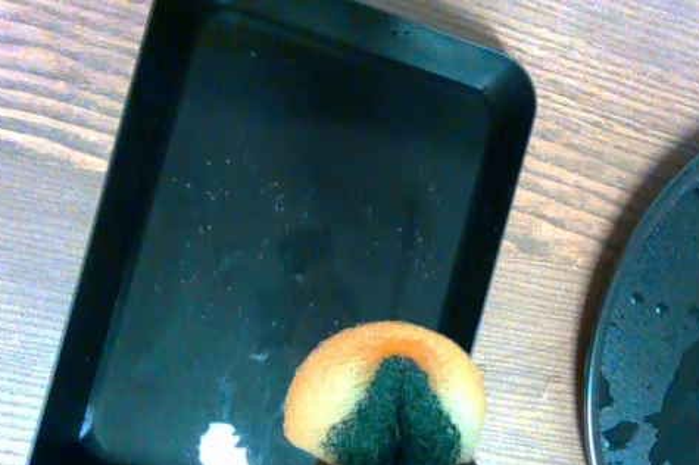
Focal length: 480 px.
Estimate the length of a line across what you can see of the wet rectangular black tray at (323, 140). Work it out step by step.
Real size ≈ 19.0 cm
Opposite edges: (91, 232), (473, 335)
Size in the image = sqrt((473 - 91)^2 + (335 - 232)^2) = 396 px
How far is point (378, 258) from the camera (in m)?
0.272
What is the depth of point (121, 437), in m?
0.250
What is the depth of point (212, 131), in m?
0.253
